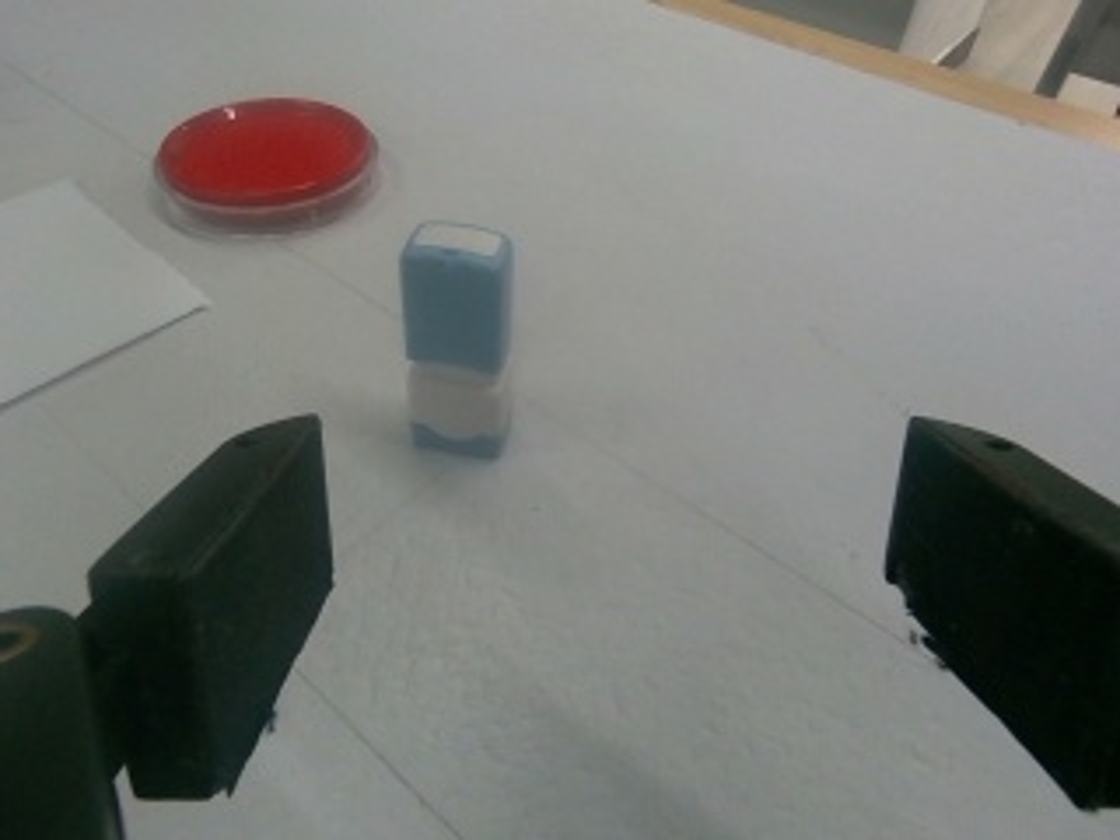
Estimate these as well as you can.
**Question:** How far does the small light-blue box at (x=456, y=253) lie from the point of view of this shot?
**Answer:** That's 6.3 inches.

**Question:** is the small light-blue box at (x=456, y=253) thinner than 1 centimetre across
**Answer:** no

